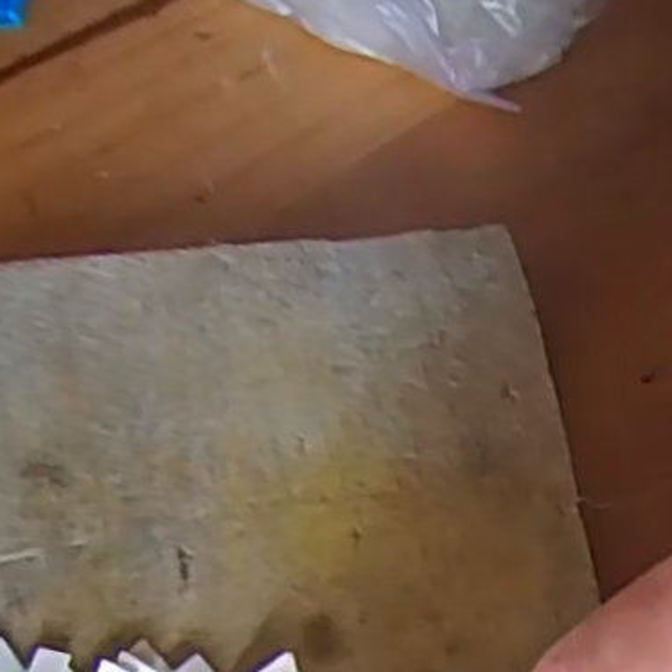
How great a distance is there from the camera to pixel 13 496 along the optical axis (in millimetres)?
190

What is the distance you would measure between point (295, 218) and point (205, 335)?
0.052 meters

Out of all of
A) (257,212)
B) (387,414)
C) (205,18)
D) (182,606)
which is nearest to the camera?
(182,606)

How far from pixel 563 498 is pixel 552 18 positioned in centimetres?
13.6

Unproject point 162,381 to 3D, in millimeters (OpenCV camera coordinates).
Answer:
(-30, 8, 204)

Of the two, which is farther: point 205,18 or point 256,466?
point 205,18

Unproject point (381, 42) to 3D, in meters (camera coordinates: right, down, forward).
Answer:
(0.010, -0.065, 0.262)

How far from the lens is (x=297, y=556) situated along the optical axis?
18.5cm

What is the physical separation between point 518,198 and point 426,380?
0.211ft

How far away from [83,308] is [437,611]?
85 mm

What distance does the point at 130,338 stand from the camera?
211 mm

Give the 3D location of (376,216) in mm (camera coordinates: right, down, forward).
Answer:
(9, -26, 253)

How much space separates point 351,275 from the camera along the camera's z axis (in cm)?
21.8

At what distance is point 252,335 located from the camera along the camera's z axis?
21.1cm

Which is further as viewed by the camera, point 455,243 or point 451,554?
point 455,243

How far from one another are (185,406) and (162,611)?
0.120ft

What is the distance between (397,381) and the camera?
20.4 centimetres

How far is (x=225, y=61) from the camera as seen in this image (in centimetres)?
28.2

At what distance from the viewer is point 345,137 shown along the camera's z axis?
0.869 ft

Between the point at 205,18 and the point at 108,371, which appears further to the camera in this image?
the point at 205,18

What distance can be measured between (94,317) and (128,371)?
14mm

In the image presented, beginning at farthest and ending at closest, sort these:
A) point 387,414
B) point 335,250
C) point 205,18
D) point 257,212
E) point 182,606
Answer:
point 205,18 > point 257,212 > point 335,250 > point 387,414 > point 182,606

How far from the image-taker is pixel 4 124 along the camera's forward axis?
267mm
